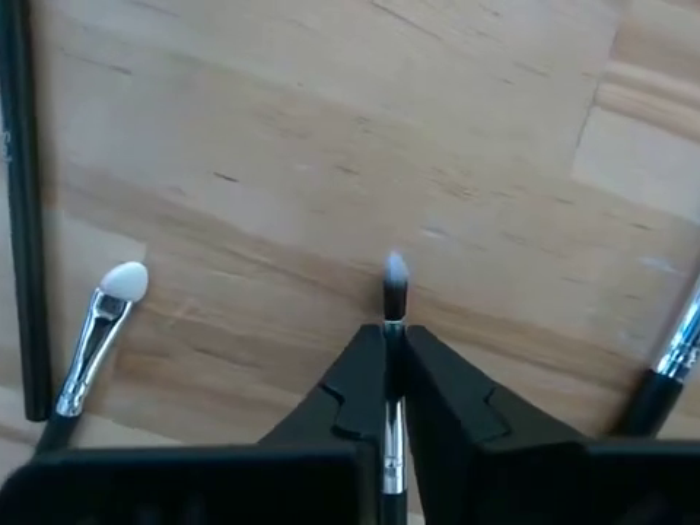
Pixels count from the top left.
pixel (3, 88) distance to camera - 4.0 inches
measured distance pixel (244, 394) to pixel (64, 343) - 1.7 inches
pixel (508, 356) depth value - 4.3 inches
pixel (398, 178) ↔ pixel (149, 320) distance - 2.6 inches
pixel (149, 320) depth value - 4.2 inches
